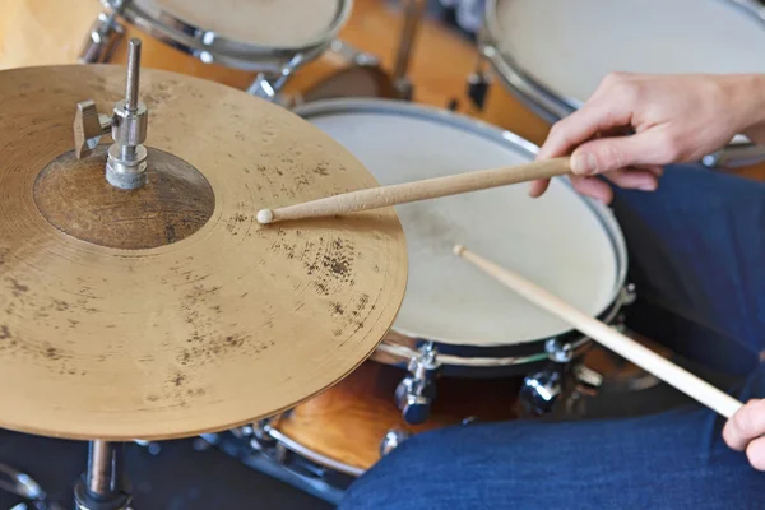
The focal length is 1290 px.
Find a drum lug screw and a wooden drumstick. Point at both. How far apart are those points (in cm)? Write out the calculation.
Drum lug screw: at (418, 386), depth ≈ 109.2 cm
Wooden drumstick: at (418, 190), depth ≈ 97.9 cm
Gap in the image plane ≈ 16.0 cm
Depth gap = 109.2 − 97.9 = 11.3 cm
Straight-line distance = √(gap in the image plane² + depth gap²) = √(16.0² + 11.3²) = 19.6 cm
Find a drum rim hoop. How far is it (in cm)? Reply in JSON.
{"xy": [499, 138], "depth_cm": 138.6}
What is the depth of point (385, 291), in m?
0.927
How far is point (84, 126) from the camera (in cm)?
91.9
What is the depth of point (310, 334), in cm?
88.0
